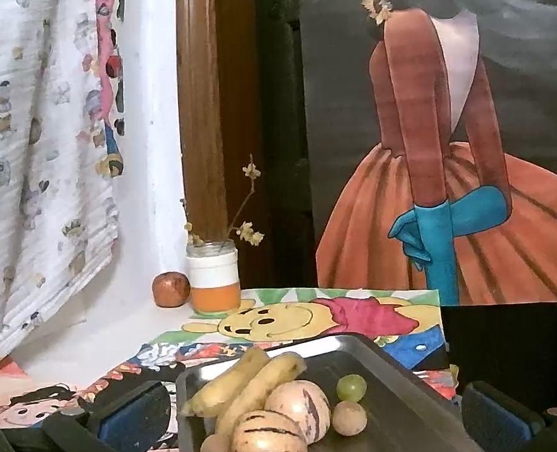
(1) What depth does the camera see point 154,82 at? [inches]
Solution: ~31.4 inches.
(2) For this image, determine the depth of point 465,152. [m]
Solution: ~0.854 metres.
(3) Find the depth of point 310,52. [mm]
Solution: ~923 millimetres.
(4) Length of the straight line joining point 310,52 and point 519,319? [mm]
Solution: ~728 millimetres.
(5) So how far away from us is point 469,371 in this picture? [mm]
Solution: ~900 millimetres.
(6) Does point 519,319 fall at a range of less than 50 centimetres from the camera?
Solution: No.
